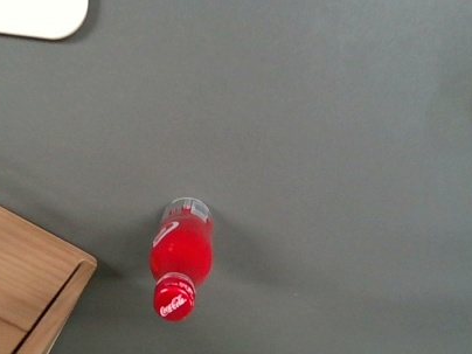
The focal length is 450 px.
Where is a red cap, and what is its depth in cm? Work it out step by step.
Position in the image: (175, 290)
Opposite edges: (174, 273), (174, 320)
Apparent size = 320 − 273 = 47 px
Physical size ≈ 3.1 cm
Distance = focal length × physical size ÷ apparent size = 450 × 3.1 ÷ 47 = 29.7 cm
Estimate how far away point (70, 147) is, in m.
0.451
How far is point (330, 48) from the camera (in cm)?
42.1
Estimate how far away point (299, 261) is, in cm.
48.9
